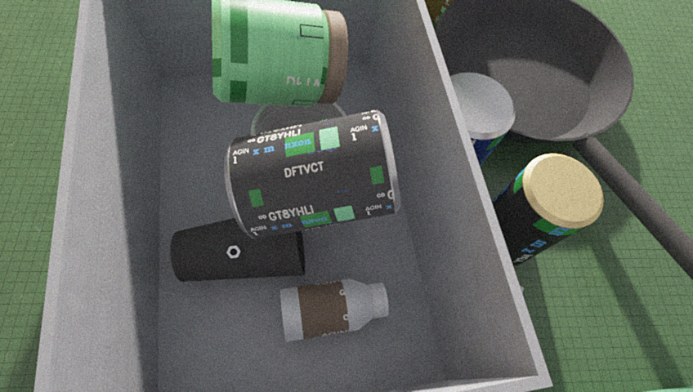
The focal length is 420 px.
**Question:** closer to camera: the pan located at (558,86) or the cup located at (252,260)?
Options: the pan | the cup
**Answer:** the cup

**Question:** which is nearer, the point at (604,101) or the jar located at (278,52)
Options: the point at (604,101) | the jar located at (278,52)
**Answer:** the jar located at (278,52)

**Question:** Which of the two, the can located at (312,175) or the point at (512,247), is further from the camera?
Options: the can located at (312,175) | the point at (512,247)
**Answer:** the point at (512,247)

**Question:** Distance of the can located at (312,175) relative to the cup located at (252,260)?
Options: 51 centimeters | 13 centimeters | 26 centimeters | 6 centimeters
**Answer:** 13 centimeters

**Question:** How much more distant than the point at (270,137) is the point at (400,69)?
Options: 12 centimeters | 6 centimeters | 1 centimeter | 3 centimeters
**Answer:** 12 centimeters

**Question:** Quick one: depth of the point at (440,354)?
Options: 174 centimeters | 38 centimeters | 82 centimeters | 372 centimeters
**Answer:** 38 centimeters

